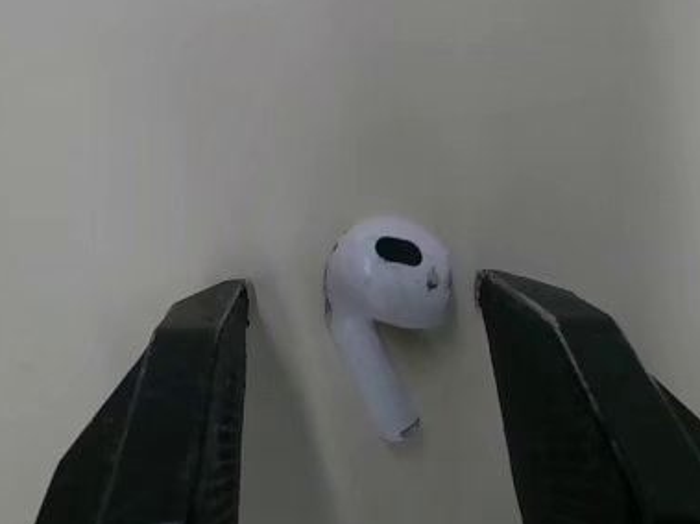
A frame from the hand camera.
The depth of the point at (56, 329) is 10.0 centimetres.
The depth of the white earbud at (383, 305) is 9.7 centimetres.
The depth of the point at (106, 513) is 6.1 centimetres.
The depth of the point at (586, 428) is 6.9 centimetres.
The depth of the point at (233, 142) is 9.9 centimetres.
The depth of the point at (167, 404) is 6.8 centimetres.
